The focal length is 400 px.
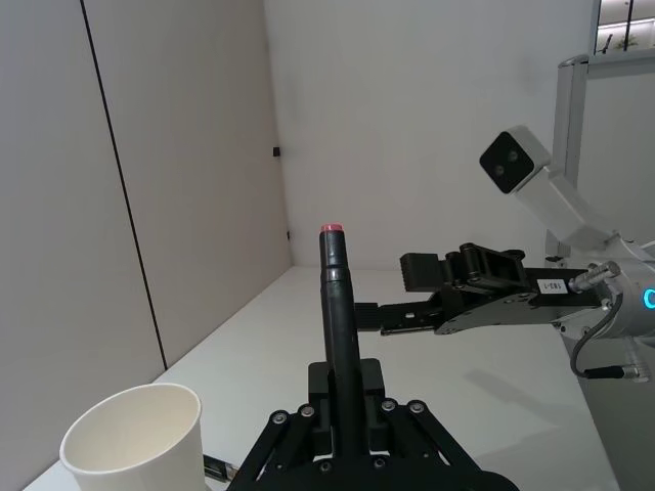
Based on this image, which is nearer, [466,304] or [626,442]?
[466,304]

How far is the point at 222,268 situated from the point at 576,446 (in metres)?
0.521

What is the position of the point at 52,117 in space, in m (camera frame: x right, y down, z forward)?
(-0.272, -0.121, 0.392)

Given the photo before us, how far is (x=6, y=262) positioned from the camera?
35.3 centimetres

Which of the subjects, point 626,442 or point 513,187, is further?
point 626,442

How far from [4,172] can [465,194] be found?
670 mm

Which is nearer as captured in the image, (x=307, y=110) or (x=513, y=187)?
(x=513, y=187)

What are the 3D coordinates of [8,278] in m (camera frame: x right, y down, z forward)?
(-0.285, 0.034, 0.354)

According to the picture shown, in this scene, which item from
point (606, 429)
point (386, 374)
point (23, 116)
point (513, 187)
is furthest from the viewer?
point (606, 429)

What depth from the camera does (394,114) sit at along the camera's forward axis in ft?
2.423

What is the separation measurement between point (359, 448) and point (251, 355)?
1.463ft

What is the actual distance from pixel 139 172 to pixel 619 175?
0.735 metres

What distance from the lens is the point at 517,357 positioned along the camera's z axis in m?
0.535

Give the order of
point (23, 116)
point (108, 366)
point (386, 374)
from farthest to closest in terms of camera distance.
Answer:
1. point (386, 374)
2. point (108, 366)
3. point (23, 116)

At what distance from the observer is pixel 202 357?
563 millimetres

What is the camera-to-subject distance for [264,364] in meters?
0.540

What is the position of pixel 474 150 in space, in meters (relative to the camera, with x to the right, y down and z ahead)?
(0.260, -0.160, 0.720)

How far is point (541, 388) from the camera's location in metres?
0.471

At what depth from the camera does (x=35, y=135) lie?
377 mm

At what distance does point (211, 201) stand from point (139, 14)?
262 millimetres

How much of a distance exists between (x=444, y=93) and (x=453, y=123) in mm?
54

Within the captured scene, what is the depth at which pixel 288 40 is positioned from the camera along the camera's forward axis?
0.750 metres

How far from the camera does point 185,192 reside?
1.883ft
